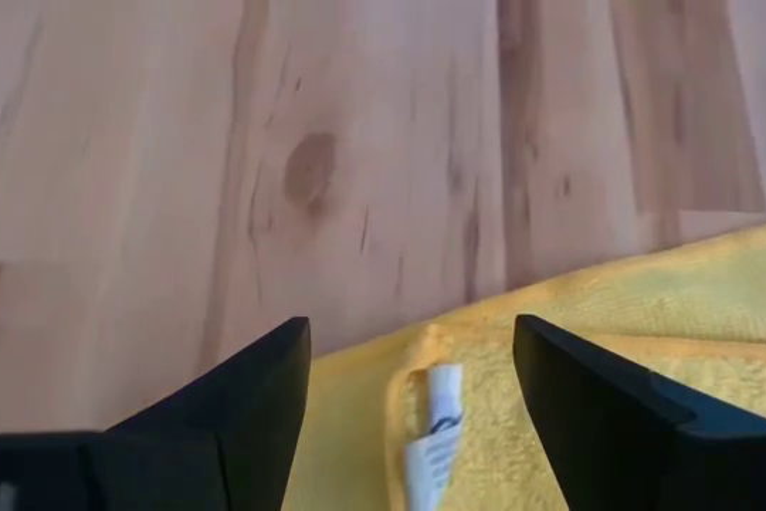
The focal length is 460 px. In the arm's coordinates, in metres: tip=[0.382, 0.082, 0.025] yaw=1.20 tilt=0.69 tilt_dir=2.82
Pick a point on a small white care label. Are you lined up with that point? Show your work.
Small white care label: pixel (431, 449)
Where the gripper would land, going straight down: (405, 352)
Gap right in the picture ≈ 0.007 m
Gap up in the picture ≈ -0.027 m
Picture right, in the arm's axes = (cos(yaw), sin(yaw)) = (cos(1.20), sin(1.20)) = (0.362, 0.932)
Picture up, in the arm's axes = (-sin(yaw), cos(yaw)) = (-0.932, 0.362)
Move = gap right · picture right + gap up · picture up = 0.007 · (0.362, 0.932) + (-0.027) · (-0.932, 0.362) = (0.028, -0.003) m
Target = tip + move = (0.382, 0.082) + (0.028, -0.003) = (0.410, 0.079) m
Length of the move = √(0.028² + (-0.003)²) = 0.028 m
Lined up (within 0.02 m)? 0.028 ≥ 0.02, so no
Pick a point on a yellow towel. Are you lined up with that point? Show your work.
Yellow towel: pixel (702, 310)
Where the gripper would land, going straight down: (405, 352)
Gap right in the picture ≈ 0.096 m
Gap up in the picture ≈ 0.014 m
Picture right, in the arm's axes = (cos(yaw), sin(yaw)) = (cos(1.20), sin(1.20)) = (0.362, 0.932)
Picture up, in the arm's axes = (-sin(yaw), cos(yaw)) = (-0.932, 0.362)
Move = gap right · picture right + gap up · picture up = 0.096 · (0.362, 0.932) + 0.014 · (-0.932, 0.362) = (0.022, 0.095) m
Target = tip + move = (0.382, 0.082) + (0.022, 0.095) = (0.404, 0.177) m
Length of the move = √(0.022² + 0.095²) = 0.098 m
Lined up (within 0.02 m)? 0.098 ≥ 0.02, so no
